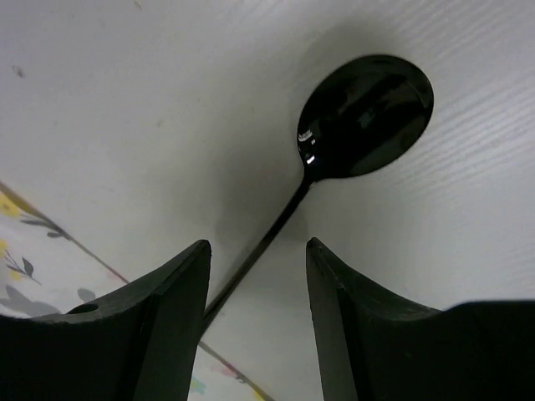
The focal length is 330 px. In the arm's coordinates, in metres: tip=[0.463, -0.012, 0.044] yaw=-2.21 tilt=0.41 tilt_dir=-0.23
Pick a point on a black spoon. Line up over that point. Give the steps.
Black spoon: at (369, 112)
Going straight down, the gripper lands at: (262, 231)
Offset right in the picture ~ 0.042 m
Offset up in the picture ~ 0.060 m
Picture right, in the arm's axes = (cos(yaw), sin(yaw)) = (cos(-2.21), sin(-2.21)) = (-0.597, -0.803)
Picture up, in the arm's axes = (-sin(yaw), cos(yaw)) = (0.803, -0.597)
Move = offset right * picture right + offset up * picture up = 0.042 * (-0.597, -0.803) + 0.060 * (0.803, -0.597) = (0.023, -0.070) m
Target = tip + move = (0.463, -0.012) + (0.023, -0.070) = (0.486, -0.082) m
Length of the move = sqrt(0.023**2 + (-0.070)**2) = 0.074 m
Lined up already (within 0.02 m)? 0.074 >= 0.02, so no
